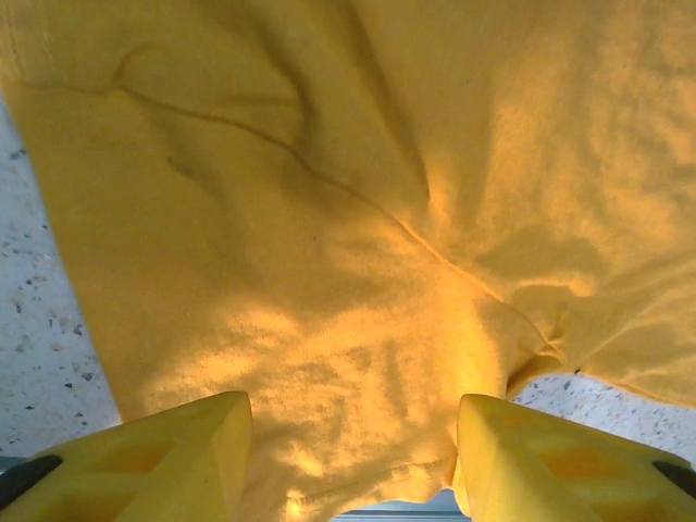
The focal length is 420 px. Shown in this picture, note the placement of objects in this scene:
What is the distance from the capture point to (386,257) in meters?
0.147

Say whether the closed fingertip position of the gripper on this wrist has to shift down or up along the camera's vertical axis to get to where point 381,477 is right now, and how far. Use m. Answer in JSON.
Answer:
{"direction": "down", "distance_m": 0.064}

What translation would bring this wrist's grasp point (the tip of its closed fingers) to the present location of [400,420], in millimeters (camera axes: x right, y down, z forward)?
(21, 34, 88)

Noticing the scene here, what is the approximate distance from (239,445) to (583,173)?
0.480 feet

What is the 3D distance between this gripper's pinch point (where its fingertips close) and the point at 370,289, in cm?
6.3

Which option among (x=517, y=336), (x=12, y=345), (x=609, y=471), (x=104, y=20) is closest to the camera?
(x=609, y=471)

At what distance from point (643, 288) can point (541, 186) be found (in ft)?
0.269

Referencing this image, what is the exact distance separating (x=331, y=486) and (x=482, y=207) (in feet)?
0.442

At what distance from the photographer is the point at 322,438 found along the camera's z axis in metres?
0.173

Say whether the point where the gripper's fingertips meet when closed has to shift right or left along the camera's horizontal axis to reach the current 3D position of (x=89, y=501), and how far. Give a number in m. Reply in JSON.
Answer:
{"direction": "left", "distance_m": 0.038}

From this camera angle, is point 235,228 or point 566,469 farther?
point 235,228

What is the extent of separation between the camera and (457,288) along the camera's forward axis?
16.0 centimetres

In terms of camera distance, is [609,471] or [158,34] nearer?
[609,471]

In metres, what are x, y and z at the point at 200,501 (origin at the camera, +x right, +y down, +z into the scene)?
(-0.023, 0.038, 0.066)

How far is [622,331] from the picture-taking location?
195 millimetres

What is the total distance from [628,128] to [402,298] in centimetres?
10.2

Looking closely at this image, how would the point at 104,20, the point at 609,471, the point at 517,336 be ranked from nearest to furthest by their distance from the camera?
the point at 609,471 < the point at 104,20 < the point at 517,336

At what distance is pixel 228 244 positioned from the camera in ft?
0.429

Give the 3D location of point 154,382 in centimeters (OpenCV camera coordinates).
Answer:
(-6.6, 4.1, 14.3)

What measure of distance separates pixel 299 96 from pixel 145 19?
4.2cm

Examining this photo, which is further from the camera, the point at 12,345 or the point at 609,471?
the point at 12,345

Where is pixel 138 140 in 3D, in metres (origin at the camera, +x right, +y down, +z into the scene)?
(-0.056, -0.032, 0.113)

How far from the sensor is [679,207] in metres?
0.173

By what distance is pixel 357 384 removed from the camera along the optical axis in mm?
167

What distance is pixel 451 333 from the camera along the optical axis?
0.169m

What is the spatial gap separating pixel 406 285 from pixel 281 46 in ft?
0.287

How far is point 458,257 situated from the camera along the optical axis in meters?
0.155
